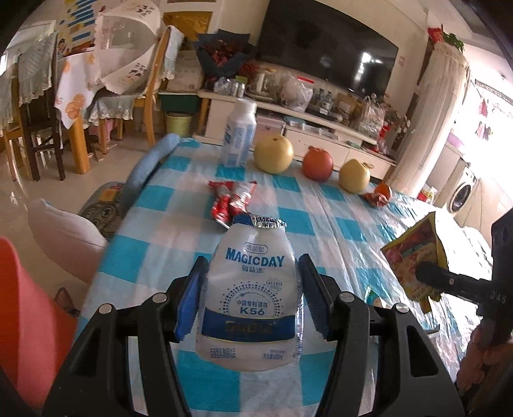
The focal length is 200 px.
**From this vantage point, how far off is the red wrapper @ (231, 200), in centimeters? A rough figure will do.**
around 27 cm

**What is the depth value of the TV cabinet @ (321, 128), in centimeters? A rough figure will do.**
around 139 cm

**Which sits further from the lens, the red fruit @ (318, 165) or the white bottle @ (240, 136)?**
the red fruit

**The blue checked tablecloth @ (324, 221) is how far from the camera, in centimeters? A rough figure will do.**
around 32 cm

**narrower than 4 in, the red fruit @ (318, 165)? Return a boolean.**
true

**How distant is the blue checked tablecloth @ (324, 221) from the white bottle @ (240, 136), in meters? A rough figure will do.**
around 0.21 m

